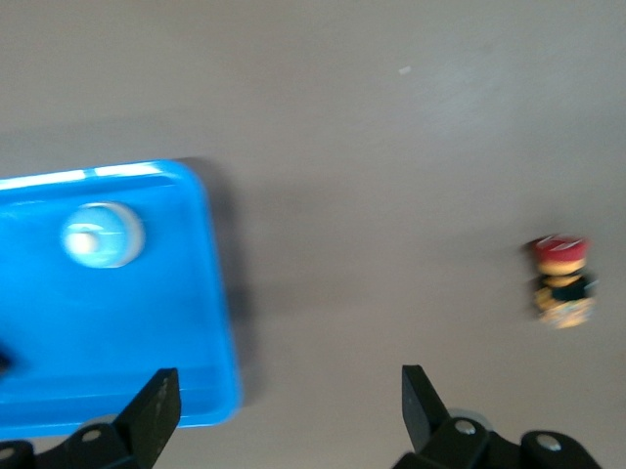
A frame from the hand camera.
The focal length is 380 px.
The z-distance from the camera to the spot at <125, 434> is 11 centimetres.
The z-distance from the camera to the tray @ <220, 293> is 35 centimetres.
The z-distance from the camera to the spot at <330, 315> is 38 centimetres.
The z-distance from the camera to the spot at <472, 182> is 34 centimetres.
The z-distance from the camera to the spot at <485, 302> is 36 centimetres.
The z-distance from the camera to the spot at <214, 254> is 37 centimetres.
